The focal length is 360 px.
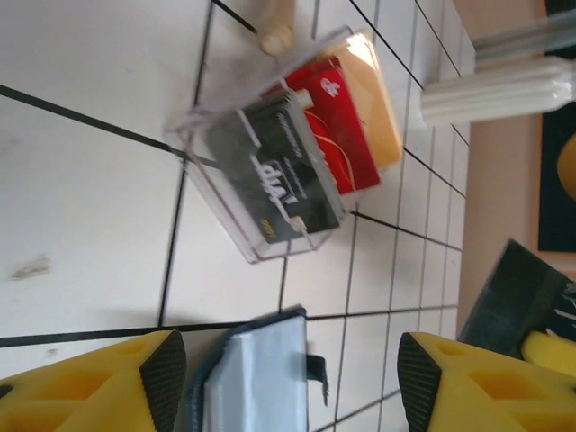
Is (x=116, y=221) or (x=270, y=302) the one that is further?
(x=270, y=302)

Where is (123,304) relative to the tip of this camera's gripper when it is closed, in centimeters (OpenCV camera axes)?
(-8.4, 1.0, 8.6)

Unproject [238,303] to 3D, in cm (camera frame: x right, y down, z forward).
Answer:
(-3.2, 5.7, 23.9)

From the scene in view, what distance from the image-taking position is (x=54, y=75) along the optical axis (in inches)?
6.08

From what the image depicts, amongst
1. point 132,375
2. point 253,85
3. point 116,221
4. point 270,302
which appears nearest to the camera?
point 132,375

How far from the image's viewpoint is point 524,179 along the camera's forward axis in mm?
654

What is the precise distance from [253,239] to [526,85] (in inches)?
14.78

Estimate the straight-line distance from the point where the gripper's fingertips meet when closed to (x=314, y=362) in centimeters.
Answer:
21.1

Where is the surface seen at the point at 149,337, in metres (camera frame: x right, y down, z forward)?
(-0.033, 0.029, 0.086)

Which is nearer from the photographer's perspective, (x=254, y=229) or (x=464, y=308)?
(x=254, y=229)

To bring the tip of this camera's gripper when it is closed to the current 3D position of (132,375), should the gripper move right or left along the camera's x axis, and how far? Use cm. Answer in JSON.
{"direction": "left", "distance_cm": 3.1}

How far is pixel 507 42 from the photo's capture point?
69.5cm

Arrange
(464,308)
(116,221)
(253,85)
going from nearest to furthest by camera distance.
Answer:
(116,221) < (253,85) < (464,308)

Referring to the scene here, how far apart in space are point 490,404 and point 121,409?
6.3 centimetres

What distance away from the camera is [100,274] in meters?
0.171

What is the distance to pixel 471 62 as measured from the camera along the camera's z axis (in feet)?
2.222

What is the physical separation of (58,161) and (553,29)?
839mm

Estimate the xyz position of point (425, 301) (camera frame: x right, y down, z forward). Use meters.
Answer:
(0.200, 0.121, 0.511)

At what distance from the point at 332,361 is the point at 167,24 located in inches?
11.61

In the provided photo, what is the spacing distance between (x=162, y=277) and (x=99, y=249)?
3.8 cm

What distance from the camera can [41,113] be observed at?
0.496ft

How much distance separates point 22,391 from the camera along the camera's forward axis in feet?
0.208

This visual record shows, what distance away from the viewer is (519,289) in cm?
20.6

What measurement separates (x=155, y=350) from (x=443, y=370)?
61mm

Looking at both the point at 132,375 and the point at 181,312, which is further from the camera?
the point at 181,312

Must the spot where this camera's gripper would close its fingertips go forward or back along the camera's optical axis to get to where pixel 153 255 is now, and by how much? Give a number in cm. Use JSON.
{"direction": "forward", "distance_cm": 9.8}

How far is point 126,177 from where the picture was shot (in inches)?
7.08
